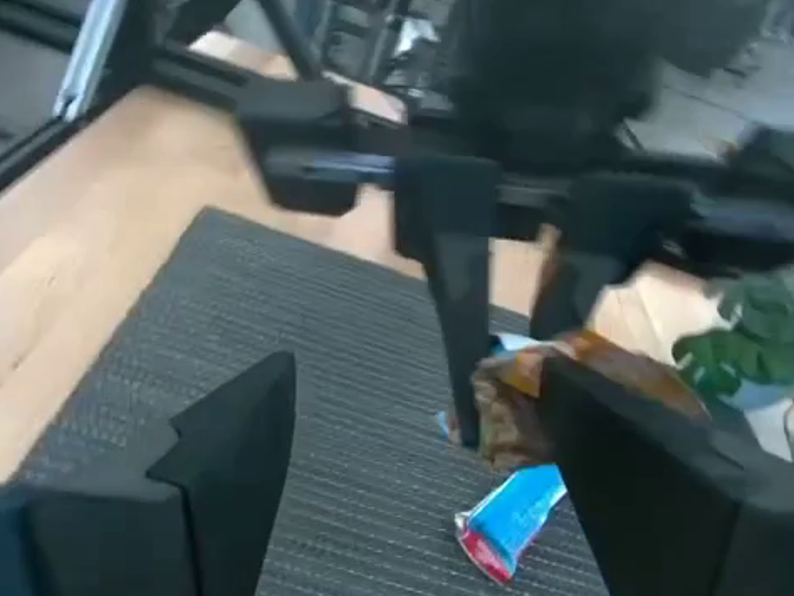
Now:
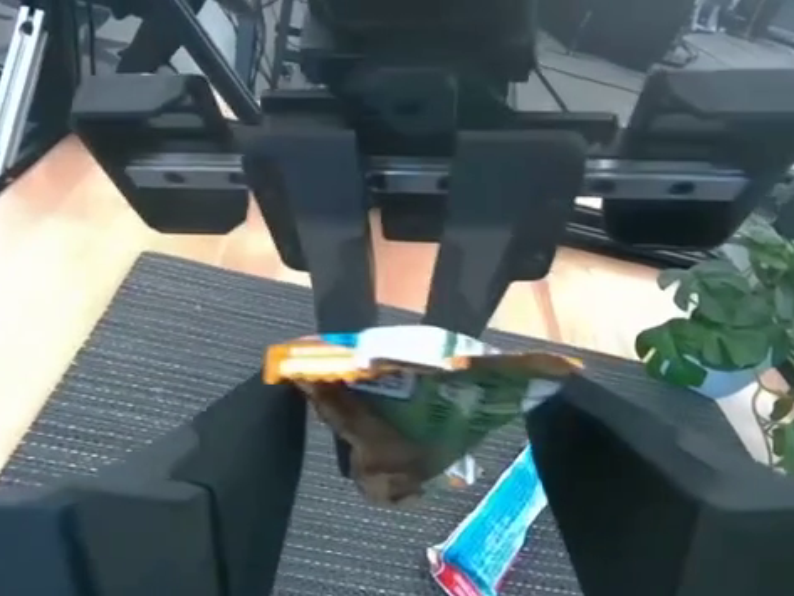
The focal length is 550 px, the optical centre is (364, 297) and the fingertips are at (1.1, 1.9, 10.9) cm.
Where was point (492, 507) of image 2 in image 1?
[517, 487]
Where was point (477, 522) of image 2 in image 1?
[503, 498]
